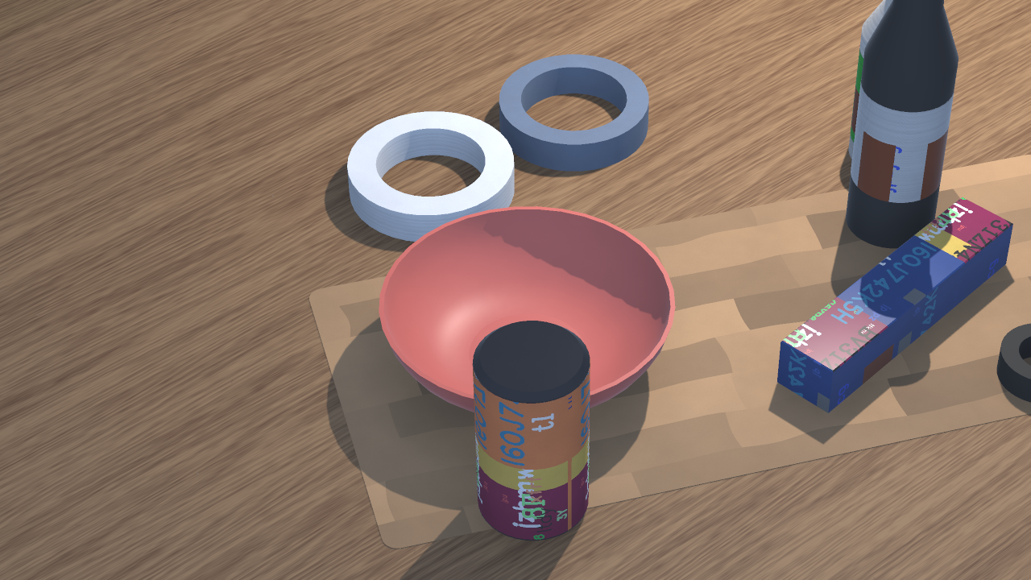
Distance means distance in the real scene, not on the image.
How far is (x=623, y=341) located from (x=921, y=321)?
19.2 cm

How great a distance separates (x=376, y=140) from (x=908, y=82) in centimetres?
37.8

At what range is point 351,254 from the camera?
147.7cm

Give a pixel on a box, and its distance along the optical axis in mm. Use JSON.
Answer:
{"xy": [893, 304], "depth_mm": 1377}

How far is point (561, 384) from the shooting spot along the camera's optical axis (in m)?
1.205

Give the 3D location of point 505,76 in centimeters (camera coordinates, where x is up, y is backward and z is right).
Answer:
(15.9, -162.5, -0.7)

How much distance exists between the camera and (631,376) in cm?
131.6

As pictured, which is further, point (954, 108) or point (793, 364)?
point (954, 108)

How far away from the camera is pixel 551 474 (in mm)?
1242

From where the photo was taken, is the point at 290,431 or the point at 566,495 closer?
the point at 566,495

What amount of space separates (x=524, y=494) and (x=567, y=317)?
19.8cm

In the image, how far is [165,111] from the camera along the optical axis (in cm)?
159.9

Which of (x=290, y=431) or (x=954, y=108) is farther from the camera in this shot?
(x=954, y=108)

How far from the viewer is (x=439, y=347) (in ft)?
4.575

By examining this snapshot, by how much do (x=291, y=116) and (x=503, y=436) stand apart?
1.480 ft

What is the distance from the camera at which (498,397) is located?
47.49 inches

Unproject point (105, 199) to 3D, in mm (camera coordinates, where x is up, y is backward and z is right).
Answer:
(63, -1524, -286)

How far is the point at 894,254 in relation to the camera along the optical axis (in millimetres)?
1412
